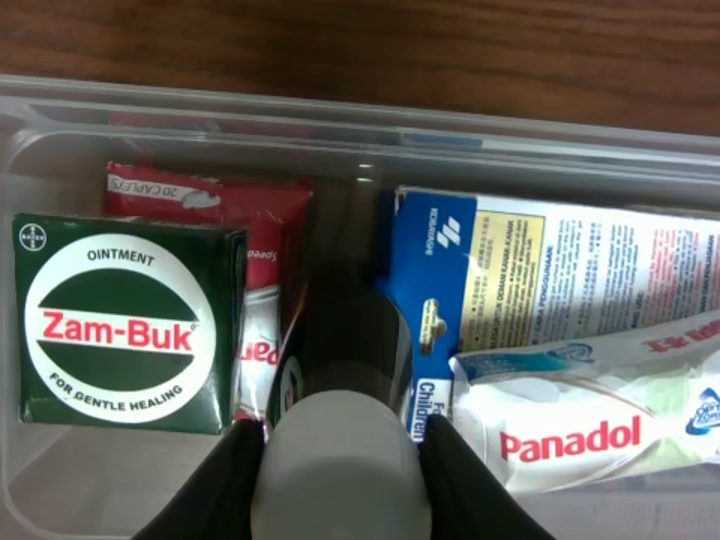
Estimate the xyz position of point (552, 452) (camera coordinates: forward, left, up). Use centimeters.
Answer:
(16.9, -6.5, -6.2)

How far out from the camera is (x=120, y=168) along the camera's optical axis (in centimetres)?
15.7

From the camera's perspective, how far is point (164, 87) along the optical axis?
188 millimetres

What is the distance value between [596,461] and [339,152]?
0.144 meters

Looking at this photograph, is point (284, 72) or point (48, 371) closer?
point (48, 371)

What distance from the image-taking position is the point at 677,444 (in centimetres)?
17.2

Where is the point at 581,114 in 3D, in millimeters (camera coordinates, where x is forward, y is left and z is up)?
(218, -96, 68)

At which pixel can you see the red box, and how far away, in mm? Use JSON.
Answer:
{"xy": [279, 225], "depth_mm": 162}

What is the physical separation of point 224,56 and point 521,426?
0.177 metres

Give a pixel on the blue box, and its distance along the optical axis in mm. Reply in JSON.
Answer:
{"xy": [519, 255], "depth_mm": 186}

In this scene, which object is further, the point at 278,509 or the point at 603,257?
the point at 603,257

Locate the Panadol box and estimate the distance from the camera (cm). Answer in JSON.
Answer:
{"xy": [624, 408], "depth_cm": 16.6}

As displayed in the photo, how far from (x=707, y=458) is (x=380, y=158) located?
0.160 m

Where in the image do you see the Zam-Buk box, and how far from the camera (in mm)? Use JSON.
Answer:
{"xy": [129, 323], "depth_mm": 133}

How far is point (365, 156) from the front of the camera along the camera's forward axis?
0.195 m

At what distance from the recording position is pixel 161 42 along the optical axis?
18.7cm

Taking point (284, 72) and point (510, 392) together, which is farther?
point (284, 72)

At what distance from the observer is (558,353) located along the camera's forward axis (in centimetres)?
18.2

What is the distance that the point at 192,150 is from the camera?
0.589ft

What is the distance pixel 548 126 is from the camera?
0.707 ft
